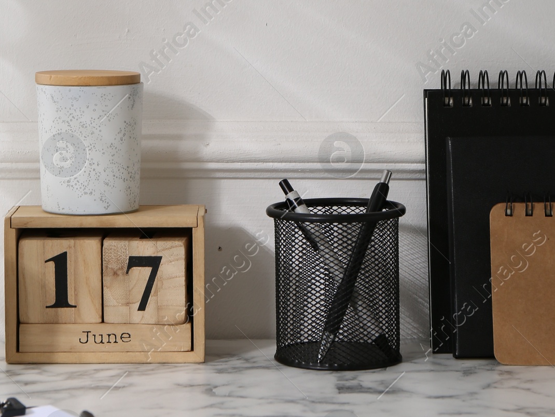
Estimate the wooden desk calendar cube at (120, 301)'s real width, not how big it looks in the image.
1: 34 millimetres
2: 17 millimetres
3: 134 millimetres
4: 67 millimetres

3

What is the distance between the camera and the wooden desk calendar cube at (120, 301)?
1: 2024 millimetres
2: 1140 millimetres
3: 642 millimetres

2

